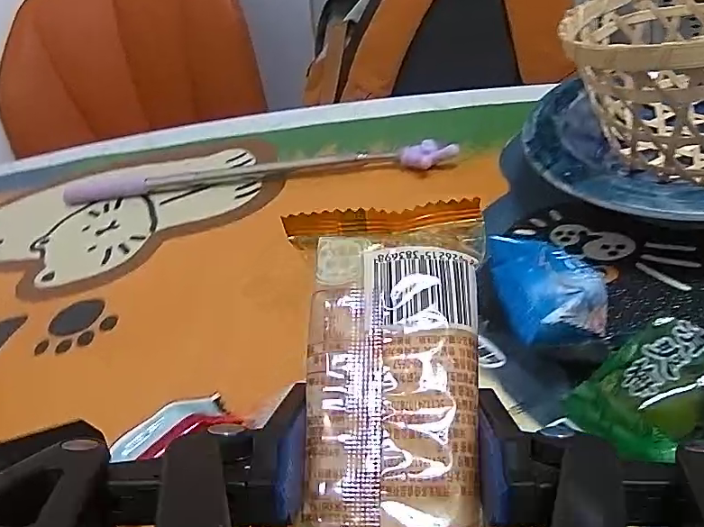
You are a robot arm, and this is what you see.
Operator: Turning the photo upside down by spinning it 180 degrees, on which side would the green sweet packet located at (675, 383) appear, left or right?
Robot: Left
Operator: If a robot told to pick up whichever of the green sweet packet located at (675, 383) or the blue packet located at (550, 293) is on the right grabbed the wrong one, which did it grab?
Robot: The blue packet
Operator: If this photo were flipped upside down, would the green sweet packet located at (675, 383) appear below the blue packet located at (550, 293)?
Robot: No
